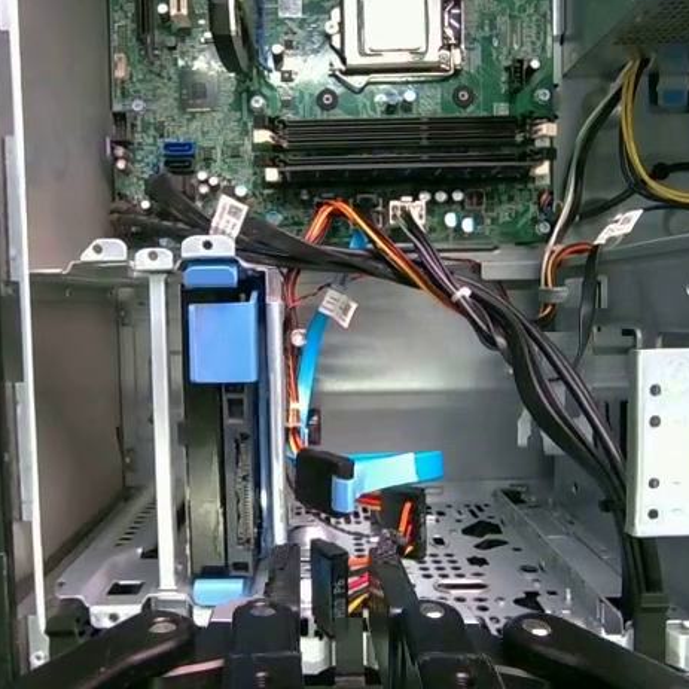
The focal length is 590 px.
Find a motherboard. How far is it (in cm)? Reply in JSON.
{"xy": [387, 94], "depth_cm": 32.1}
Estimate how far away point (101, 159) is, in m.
0.312
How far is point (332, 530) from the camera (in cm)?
28.9
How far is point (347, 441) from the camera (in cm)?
35.1
